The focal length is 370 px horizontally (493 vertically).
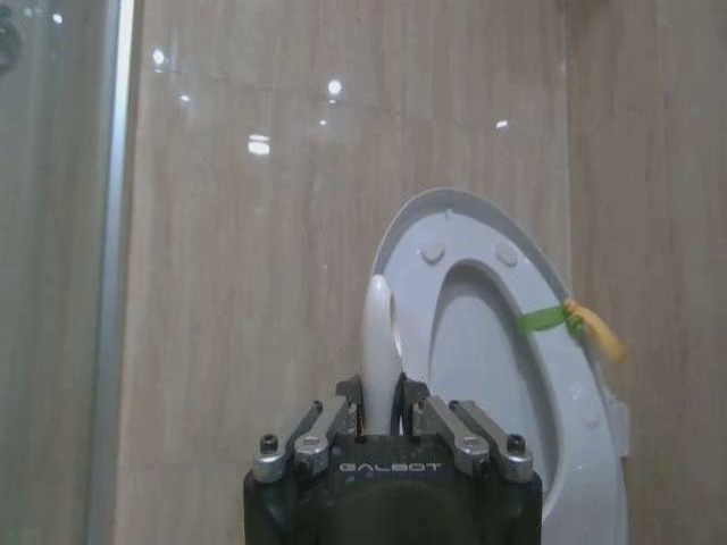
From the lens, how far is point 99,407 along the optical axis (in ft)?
2.145

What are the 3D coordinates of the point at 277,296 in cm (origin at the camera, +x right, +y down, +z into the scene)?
(-18.9, 3.6, 78.5)

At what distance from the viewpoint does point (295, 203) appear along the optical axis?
809 mm

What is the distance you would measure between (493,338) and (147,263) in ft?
2.190

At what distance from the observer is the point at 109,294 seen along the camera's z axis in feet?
2.220

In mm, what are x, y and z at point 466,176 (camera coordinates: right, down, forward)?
(254, -186, 926)

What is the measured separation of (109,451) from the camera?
0.670 m

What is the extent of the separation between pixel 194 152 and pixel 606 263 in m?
0.974

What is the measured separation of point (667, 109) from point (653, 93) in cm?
4.5

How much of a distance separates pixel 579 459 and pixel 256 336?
60.0 centimetres

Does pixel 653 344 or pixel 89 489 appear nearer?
pixel 89 489

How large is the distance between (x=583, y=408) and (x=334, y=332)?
48.1 centimetres

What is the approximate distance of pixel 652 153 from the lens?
0.790m

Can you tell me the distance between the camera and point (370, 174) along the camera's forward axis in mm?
858

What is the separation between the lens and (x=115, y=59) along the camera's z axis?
722 millimetres

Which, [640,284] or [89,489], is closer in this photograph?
[89,489]

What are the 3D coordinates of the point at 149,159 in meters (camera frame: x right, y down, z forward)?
(-0.443, -0.176, 0.747)

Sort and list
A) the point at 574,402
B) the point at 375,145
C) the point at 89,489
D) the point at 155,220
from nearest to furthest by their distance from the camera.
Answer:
1. the point at 574,402
2. the point at 89,489
3. the point at 155,220
4. the point at 375,145

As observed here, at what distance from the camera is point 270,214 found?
2.607ft

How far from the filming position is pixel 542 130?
0.997m

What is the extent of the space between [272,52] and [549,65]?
75.8cm

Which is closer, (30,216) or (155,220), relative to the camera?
(30,216)

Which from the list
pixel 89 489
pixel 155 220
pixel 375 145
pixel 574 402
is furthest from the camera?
pixel 375 145
